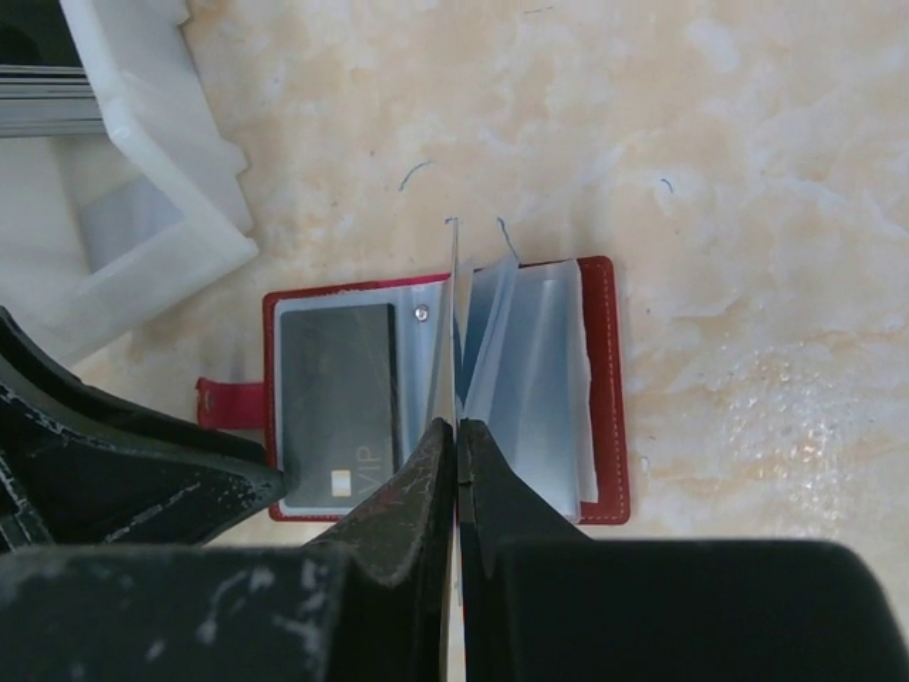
longest side of the black credit card at pixel <337, 377>: 8.5 centimetres.
the red card holder at pixel <236, 408> z distance from camera: 28.5 centimetres.
the black credit card at pixel <337, 377> z distance from camera: 26.5 centimetres.
